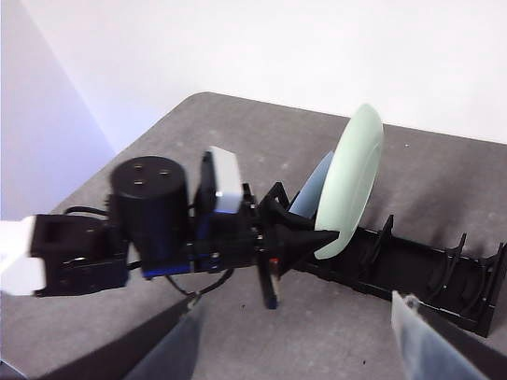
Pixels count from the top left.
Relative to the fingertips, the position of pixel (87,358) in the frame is lower.
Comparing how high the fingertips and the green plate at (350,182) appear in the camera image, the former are lower.
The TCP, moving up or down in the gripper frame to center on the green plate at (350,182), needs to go 5.6 centimetres down.
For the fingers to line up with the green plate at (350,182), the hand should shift 5.1 centimetres to the right.
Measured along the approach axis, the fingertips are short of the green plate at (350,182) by 34.0 centimetres.
